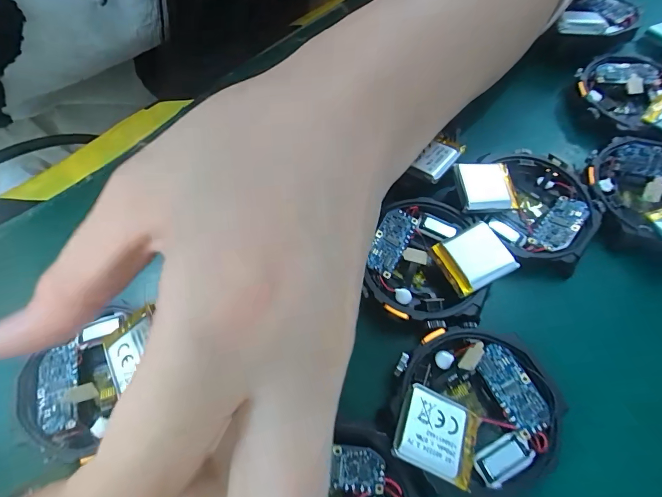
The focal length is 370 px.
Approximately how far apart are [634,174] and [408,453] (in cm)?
14.8

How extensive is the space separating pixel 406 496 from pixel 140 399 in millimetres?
80

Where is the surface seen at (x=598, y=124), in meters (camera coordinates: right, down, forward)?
(0.122, -0.056, 0.170)

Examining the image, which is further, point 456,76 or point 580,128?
point 580,128

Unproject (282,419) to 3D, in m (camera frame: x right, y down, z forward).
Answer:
(-0.009, 0.033, 0.070)

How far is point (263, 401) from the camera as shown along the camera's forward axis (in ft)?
0.232

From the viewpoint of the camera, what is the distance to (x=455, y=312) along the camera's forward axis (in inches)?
4.99

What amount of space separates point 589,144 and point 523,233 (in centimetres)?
6.0

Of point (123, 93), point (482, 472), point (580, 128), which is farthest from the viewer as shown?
point (123, 93)

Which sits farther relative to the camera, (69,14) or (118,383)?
(69,14)

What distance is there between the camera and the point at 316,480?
7.1cm

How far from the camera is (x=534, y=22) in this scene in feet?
0.521

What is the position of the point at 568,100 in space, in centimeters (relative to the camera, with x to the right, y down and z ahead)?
(11.5, -7.1, 18.1)

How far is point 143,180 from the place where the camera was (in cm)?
9.0

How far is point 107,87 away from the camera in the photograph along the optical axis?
0.787 feet

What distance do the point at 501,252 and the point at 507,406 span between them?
0.170 ft

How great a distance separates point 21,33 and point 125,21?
0.137ft

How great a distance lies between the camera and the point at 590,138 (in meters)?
0.168

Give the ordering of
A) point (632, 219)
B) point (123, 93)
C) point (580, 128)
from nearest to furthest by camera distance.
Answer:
1. point (632, 219)
2. point (580, 128)
3. point (123, 93)

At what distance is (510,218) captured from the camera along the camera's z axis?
0.496 ft

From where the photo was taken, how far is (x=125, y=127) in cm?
17.8

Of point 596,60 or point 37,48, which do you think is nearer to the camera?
point 37,48
